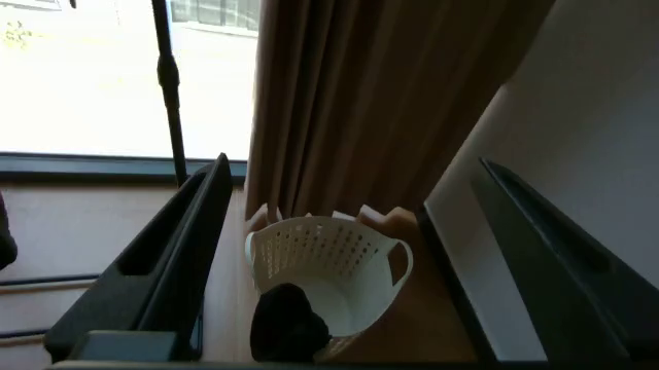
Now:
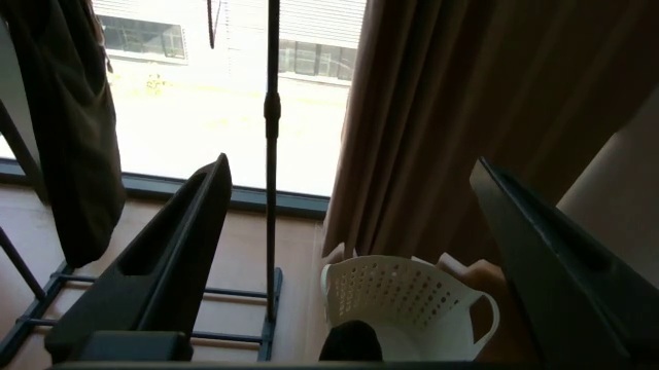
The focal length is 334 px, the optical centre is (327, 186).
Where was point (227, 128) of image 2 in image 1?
[119, 92]
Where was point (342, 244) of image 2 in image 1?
[265, 205]
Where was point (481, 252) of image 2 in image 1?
[397, 200]
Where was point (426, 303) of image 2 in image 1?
[350, 255]
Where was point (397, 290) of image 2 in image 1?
[322, 246]
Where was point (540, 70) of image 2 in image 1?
[442, 25]
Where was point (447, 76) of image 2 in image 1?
[357, 31]
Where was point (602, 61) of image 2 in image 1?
[494, 17]
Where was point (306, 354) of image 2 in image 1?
[238, 320]
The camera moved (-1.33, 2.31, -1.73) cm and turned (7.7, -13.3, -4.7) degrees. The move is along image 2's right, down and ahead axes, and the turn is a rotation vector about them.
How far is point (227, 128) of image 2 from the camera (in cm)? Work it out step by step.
In image 1: (119, 92)
Lens distortion: small
Corrected for the turn = (119, 92) rotated by (-7.7, 13.3, 4.7) degrees = (224, 134)
Parallax in y = 134 - 128 = 6 px, too small to triangulate
Depth ≈ 142.0 cm
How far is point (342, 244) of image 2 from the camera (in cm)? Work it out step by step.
In image 1: (265, 205)
Lens distortion: small
Corrected for the turn = (265, 205) rotated by (-7.7, 13.3, 4.7) degrees = (340, 248)
Parallax in y = 248 - 244 = 4 px, too small to triangulate
Depth ≈ 140.7 cm
